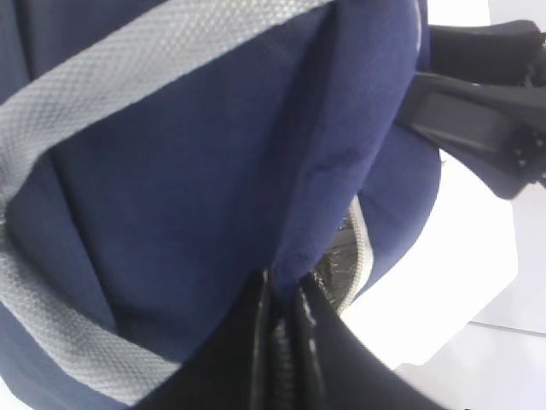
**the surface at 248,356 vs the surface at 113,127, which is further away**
The surface at 113,127

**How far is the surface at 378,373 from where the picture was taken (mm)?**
70 mm

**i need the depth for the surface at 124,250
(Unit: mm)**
137 mm

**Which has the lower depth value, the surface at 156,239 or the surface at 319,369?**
The surface at 319,369

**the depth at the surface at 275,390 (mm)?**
94 mm

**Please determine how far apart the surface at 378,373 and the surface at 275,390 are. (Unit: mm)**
32 mm

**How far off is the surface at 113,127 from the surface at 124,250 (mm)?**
39 mm

